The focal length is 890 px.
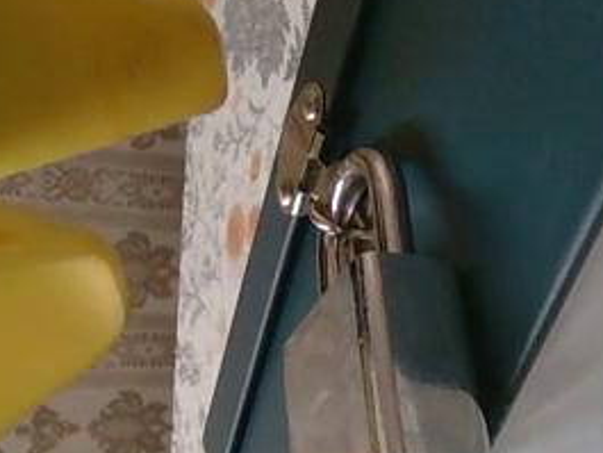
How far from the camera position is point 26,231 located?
10.3 cm

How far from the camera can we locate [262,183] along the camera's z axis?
573 millimetres

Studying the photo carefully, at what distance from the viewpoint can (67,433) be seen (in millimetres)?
788

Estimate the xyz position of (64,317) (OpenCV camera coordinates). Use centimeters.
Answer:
(-2.7, 1.1, 10.5)

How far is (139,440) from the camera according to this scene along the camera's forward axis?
2.659 feet

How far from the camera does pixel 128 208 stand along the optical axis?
0.816 meters

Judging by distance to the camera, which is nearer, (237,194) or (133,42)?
(133,42)

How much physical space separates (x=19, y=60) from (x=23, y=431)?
680mm

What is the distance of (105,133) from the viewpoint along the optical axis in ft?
0.530

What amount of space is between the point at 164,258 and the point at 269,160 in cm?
29.1

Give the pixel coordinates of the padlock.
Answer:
(385, 390)

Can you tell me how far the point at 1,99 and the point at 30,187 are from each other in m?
0.652

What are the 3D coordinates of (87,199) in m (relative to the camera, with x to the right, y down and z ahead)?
(-0.181, -0.021, 0.805)

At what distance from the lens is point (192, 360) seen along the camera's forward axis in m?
0.699

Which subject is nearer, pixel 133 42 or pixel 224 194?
pixel 133 42

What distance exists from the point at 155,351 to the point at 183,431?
0.120 m

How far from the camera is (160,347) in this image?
0.820m
